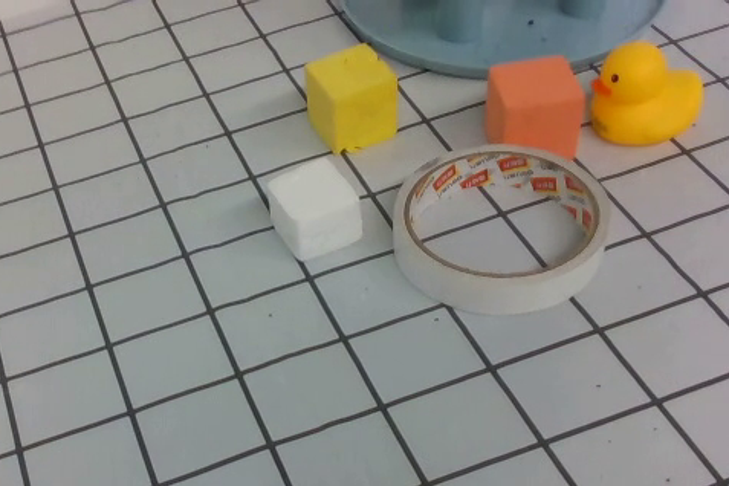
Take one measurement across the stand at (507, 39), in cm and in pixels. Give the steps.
Real span ≈ 14.4 cm
Opposite edges: (361, 39), (630, 39)
Apparent span = 630 − 361 = 269 px
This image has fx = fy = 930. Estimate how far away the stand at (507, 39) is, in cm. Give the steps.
Depth = focal length × real span ÷ apparent span = 930 × 14.4 ÷ 269 = 49.8 cm
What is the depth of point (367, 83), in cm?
45.4
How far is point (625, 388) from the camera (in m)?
0.37
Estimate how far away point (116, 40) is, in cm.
56.8
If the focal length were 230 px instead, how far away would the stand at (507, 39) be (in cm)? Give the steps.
Depth = focal length × real span ÷ apparent span = 230 × 14.4 ÷ 269 = 12.3 cm
